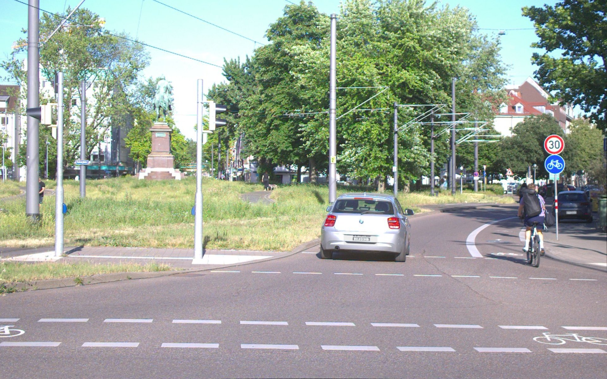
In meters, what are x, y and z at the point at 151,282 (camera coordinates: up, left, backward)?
(-1.46, 2.28, -16.45)

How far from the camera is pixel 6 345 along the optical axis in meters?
9.78

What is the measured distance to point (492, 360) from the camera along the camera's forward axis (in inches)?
376

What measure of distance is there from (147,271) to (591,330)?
7.90 metres

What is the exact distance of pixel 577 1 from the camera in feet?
139

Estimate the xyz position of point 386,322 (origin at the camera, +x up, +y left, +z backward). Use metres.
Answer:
(-1.51, -0.95, -12.04)

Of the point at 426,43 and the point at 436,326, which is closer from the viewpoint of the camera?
the point at 436,326

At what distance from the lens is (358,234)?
21385 mm

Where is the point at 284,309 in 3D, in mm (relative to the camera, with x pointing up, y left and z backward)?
(-1482, 207, -13070)

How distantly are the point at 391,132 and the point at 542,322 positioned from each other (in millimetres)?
67844

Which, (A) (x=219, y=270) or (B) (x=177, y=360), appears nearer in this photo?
(B) (x=177, y=360)

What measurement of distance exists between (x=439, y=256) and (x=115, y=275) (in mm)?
10468

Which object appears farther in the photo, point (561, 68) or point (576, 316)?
point (561, 68)

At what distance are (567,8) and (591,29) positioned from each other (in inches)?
51.6

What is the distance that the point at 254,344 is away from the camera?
10.1m

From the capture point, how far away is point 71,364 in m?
8.71

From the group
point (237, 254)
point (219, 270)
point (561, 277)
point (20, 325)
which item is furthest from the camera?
point (237, 254)

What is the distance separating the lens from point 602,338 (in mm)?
11084

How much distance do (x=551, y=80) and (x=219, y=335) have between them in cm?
3615

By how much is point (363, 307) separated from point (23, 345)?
16.6 ft

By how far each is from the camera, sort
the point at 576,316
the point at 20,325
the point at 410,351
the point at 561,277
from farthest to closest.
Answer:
the point at 561,277 > the point at 576,316 > the point at 20,325 > the point at 410,351

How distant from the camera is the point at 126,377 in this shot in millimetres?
8061

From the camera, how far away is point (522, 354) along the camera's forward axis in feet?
32.2
